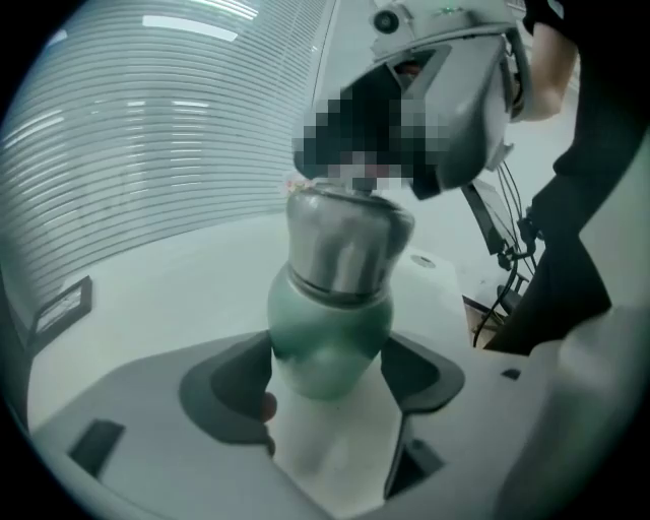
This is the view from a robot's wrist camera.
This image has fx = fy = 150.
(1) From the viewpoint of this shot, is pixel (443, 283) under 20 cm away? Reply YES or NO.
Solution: NO
